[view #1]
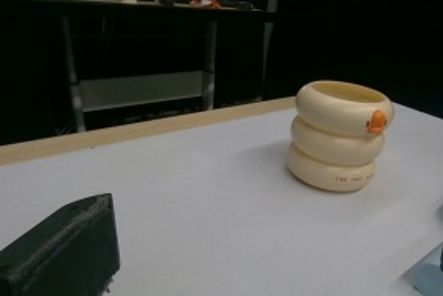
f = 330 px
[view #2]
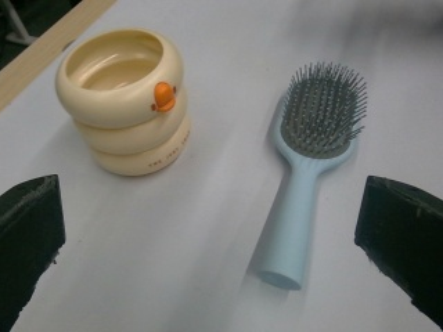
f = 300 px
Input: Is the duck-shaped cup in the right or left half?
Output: Left
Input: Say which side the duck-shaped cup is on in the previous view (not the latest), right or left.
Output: Right
